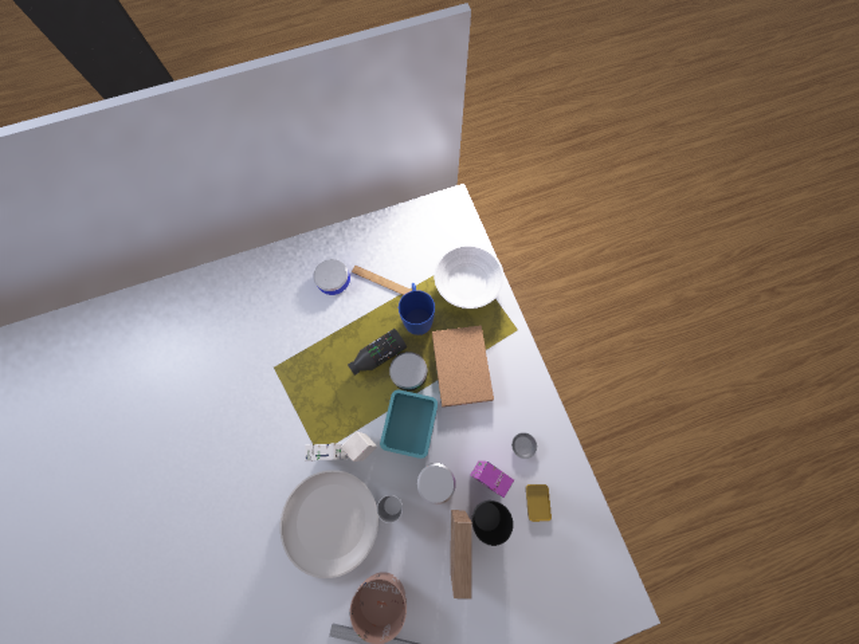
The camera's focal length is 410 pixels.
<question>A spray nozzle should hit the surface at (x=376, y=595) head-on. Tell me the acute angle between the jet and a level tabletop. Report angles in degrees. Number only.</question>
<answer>90</answer>
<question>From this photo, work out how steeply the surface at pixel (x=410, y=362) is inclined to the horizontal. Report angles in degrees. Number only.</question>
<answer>0</answer>
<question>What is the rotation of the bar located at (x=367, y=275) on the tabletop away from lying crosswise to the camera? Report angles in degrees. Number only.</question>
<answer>25</answer>
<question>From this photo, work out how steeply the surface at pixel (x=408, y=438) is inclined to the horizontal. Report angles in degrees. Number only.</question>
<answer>0</answer>
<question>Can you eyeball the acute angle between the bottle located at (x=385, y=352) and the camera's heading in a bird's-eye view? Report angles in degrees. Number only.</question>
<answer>58</answer>
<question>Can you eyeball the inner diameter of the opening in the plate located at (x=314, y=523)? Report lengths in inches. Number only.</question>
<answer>7.7</answer>
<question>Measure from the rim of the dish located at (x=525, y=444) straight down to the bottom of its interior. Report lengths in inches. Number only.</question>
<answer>0.5</answer>
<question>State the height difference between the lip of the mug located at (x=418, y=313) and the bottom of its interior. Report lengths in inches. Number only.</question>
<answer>4.0</answer>
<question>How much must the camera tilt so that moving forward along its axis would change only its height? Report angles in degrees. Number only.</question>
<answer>18</answer>
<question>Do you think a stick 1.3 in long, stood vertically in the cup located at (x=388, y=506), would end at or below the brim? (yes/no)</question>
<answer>yes</answer>
